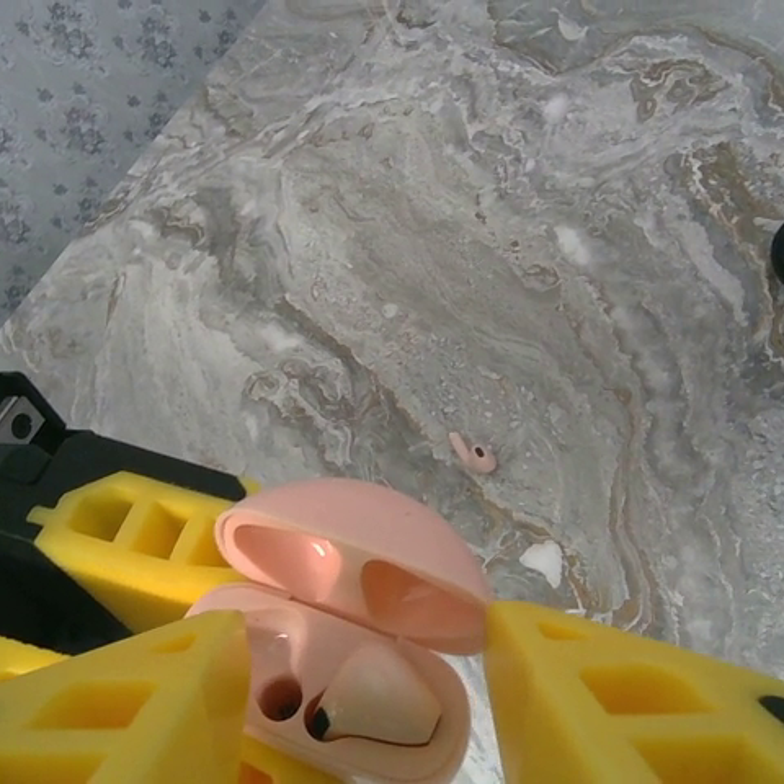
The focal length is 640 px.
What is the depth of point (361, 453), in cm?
36.9
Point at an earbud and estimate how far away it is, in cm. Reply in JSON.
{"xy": [376, 701], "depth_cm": 9.6}
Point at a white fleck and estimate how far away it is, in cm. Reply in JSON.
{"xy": [543, 556], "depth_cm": 30.1}
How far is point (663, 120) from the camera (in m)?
0.371
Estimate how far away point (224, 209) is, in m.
0.520
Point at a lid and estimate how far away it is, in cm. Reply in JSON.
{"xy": [353, 547], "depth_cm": 9.7}
